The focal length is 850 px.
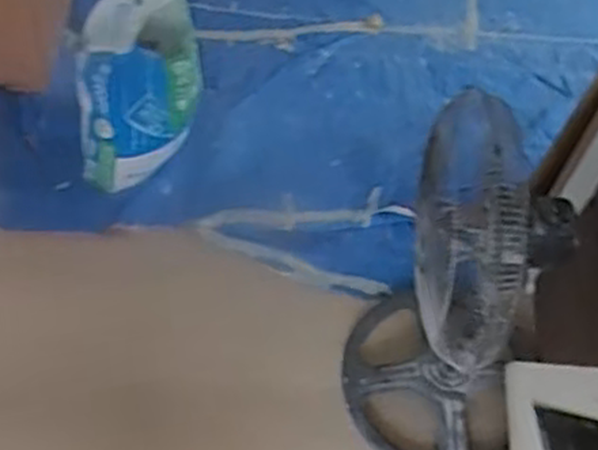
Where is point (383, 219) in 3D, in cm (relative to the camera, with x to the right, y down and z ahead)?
(22.2, -1.4, 221.3)

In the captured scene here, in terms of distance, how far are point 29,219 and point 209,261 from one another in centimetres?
53.7

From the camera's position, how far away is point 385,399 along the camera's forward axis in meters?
2.012

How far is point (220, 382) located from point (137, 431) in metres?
0.224

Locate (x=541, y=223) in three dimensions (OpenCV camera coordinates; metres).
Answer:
(0.400, -0.002, 1.390)

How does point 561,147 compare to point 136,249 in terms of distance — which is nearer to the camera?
point 561,147

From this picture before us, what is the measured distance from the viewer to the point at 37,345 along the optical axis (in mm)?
2090

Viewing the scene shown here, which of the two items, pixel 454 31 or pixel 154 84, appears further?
pixel 454 31

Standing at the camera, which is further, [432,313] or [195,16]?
[195,16]

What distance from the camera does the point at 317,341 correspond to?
2.083 metres

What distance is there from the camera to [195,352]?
2.085 m

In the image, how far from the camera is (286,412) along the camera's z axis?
203.5 centimetres

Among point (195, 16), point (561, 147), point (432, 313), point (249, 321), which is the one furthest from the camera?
point (195, 16)

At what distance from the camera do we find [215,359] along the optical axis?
2082 millimetres

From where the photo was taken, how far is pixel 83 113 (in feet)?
6.853

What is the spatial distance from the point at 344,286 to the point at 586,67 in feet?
3.530

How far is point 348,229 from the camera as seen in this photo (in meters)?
2.208

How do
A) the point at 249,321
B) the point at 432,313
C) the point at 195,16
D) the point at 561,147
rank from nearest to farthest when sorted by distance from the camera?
the point at 432,313, the point at 561,147, the point at 249,321, the point at 195,16

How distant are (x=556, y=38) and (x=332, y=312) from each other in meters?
1.201

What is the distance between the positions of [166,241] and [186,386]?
0.370m

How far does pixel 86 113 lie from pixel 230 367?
713mm

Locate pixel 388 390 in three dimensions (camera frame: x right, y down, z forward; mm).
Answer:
(212, 395, 2021)

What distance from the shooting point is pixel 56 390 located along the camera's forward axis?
2055 millimetres
